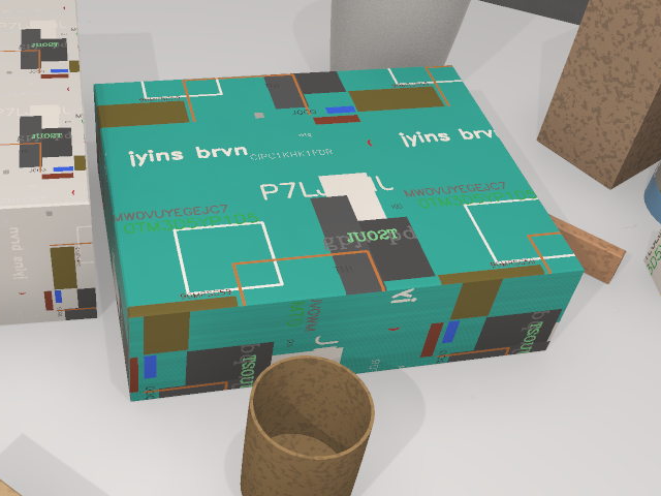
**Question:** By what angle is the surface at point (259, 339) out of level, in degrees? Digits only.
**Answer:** 90

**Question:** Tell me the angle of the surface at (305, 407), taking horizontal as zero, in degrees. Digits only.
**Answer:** 89

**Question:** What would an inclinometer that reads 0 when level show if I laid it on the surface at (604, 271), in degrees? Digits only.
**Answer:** 90

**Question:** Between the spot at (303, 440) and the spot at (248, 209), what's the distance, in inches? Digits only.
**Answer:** 4.0

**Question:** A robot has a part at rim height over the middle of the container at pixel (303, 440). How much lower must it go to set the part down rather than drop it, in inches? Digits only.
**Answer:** 1.9

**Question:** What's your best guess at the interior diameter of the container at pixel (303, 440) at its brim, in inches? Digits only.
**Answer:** 1.7

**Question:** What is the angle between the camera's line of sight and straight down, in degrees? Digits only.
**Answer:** 47

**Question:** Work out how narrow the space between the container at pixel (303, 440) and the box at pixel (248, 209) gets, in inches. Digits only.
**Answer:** 1.1

